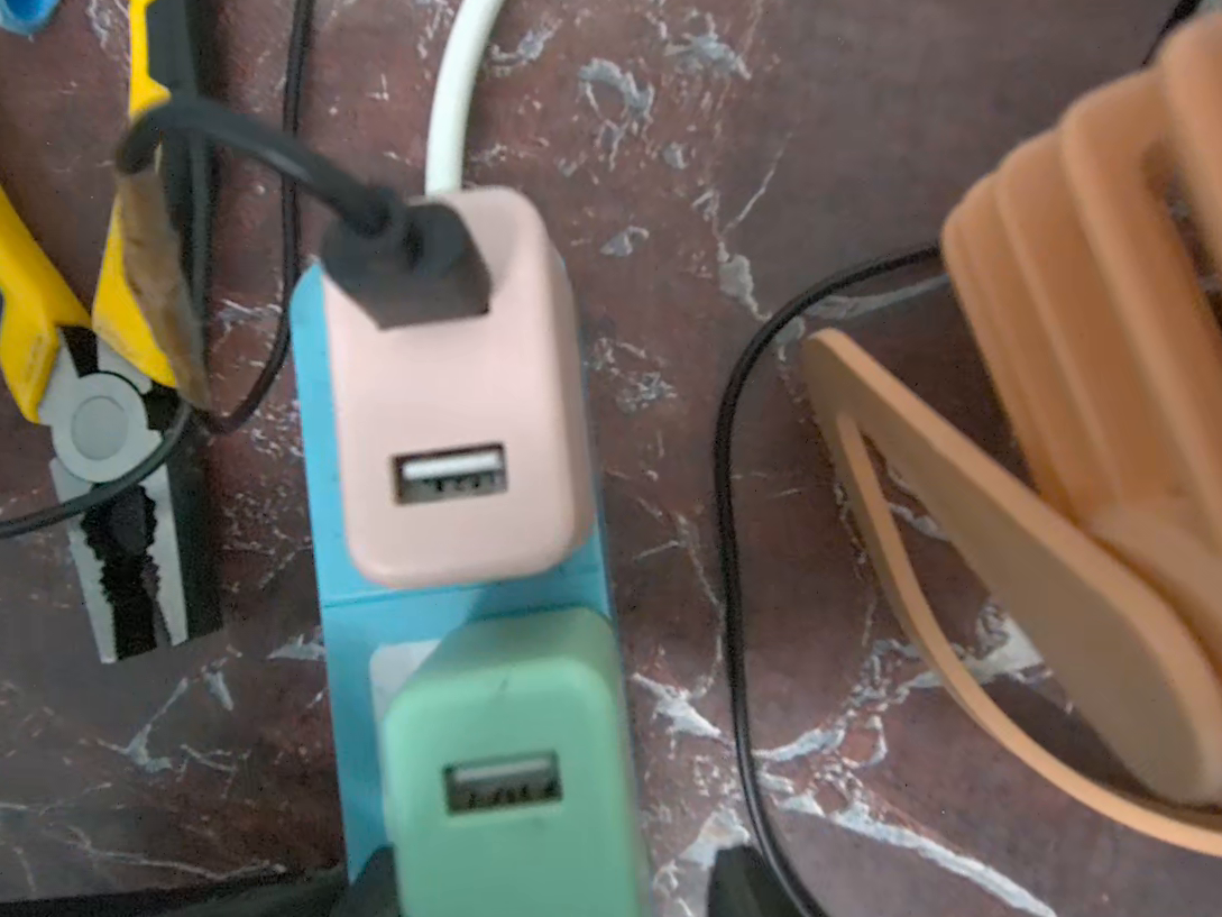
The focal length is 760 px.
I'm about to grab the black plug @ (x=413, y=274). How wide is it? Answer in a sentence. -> I'd estimate 15 mm.
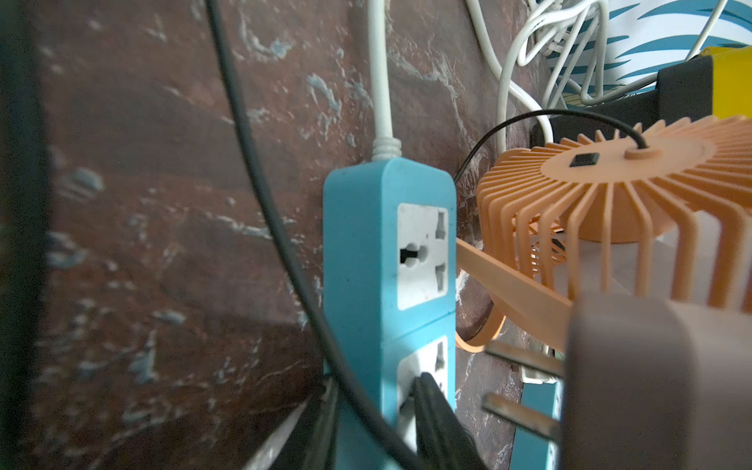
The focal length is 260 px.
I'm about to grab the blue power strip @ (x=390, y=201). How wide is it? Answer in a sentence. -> I'd estimate 53 mm.
